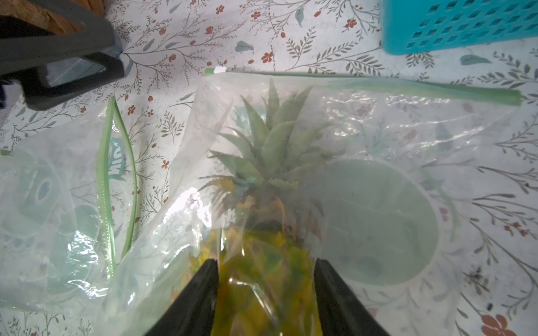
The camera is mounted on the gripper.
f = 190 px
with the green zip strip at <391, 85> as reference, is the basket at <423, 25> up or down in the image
Up.

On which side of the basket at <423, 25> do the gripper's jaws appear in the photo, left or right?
Left.

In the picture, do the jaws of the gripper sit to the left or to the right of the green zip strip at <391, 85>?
Left.

